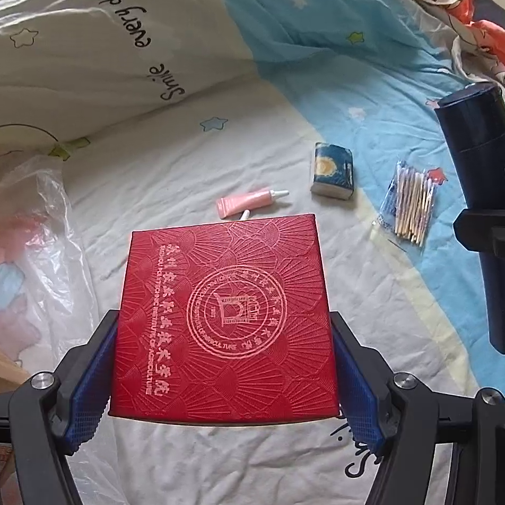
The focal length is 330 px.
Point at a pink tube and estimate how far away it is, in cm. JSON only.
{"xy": [249, 203], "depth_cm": 33.0}
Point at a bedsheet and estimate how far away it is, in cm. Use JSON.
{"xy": [262, 479], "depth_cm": 20.2}
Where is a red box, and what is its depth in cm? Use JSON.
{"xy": [225, 325], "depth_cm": 9.5}
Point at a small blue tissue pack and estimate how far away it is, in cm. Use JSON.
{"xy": [334, 171], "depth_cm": 32.5}
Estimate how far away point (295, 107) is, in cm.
41.9
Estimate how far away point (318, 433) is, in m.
0.216
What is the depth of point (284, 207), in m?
0.333
